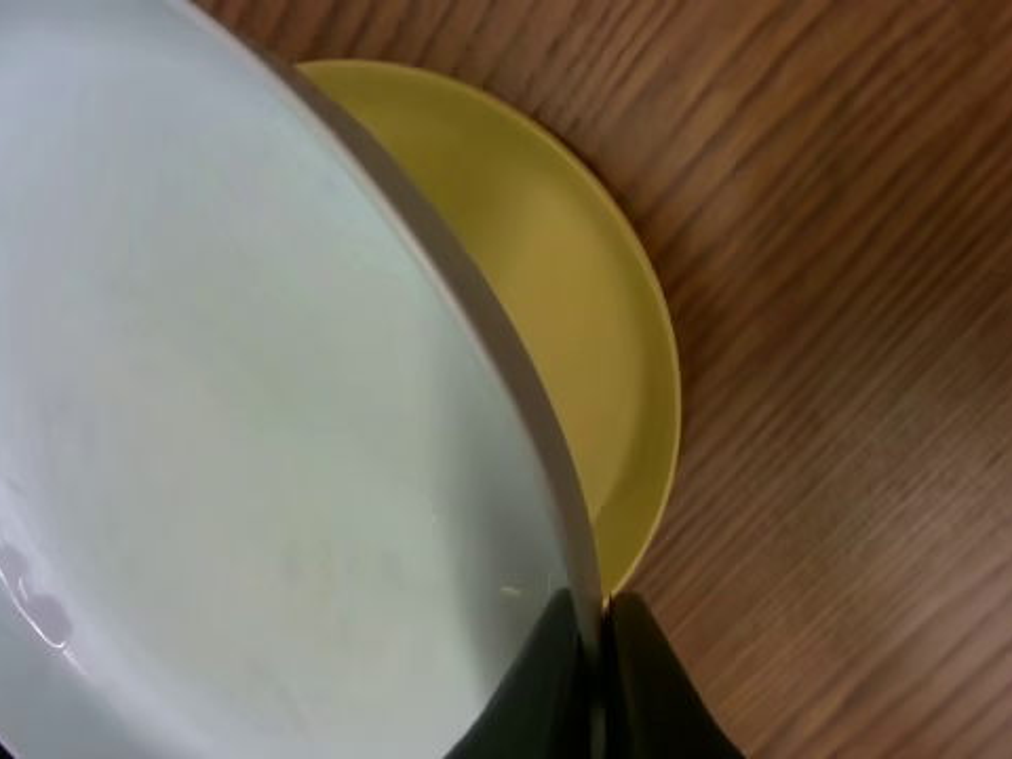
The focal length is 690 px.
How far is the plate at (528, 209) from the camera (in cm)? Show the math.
Real size ≈ 13.6 cm
Opposite edges: (420, 71), (668, 495)
Size in pixels = √((668 − 420)² + (495 − 71)²) = 491 px
Depth = focal length × real size ÷ size in pixels = 690 × 13.6 ÷ 491 = 19.1 cm
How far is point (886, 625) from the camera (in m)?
0.213
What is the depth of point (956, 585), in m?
0.207
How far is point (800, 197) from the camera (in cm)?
18.7
